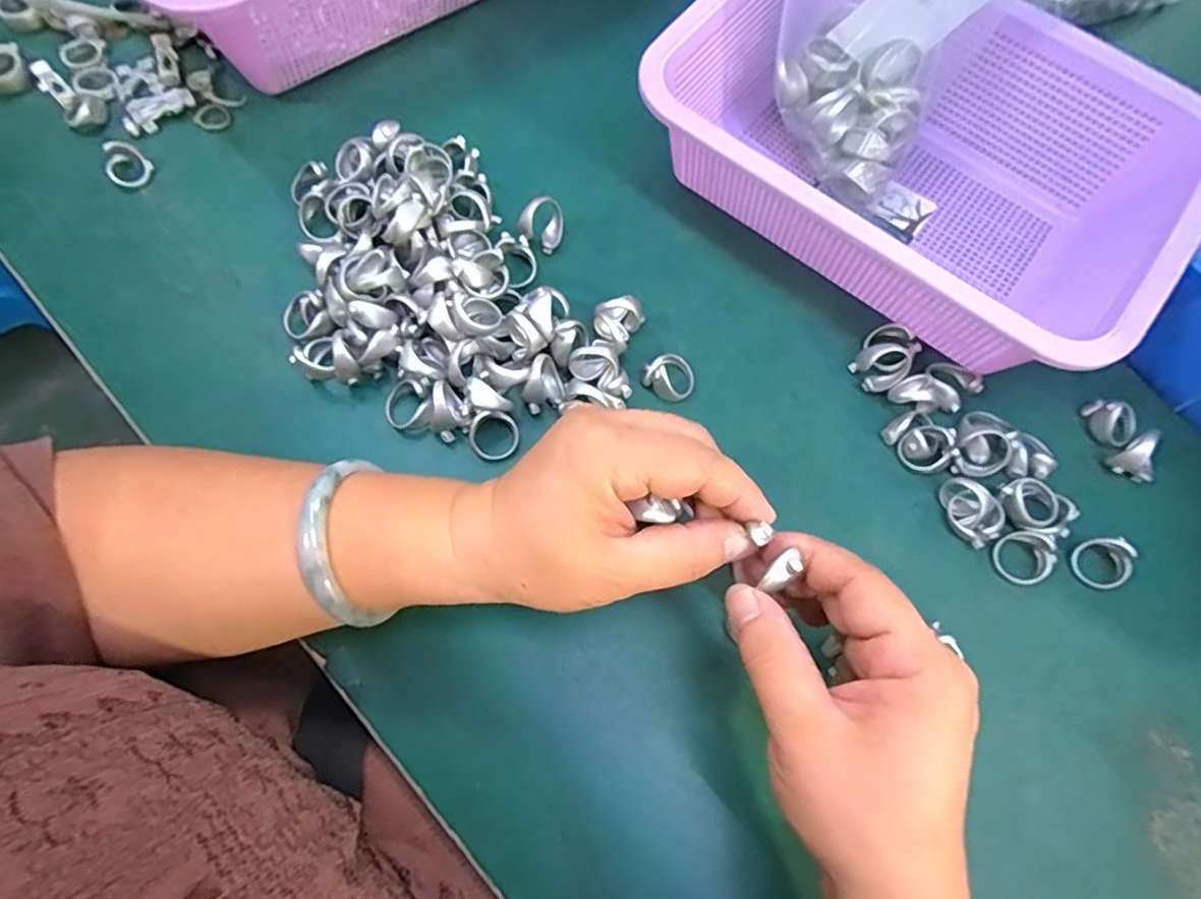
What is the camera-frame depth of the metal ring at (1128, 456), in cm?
32.3
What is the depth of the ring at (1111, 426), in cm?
33.5
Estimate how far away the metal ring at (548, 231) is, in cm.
35.7
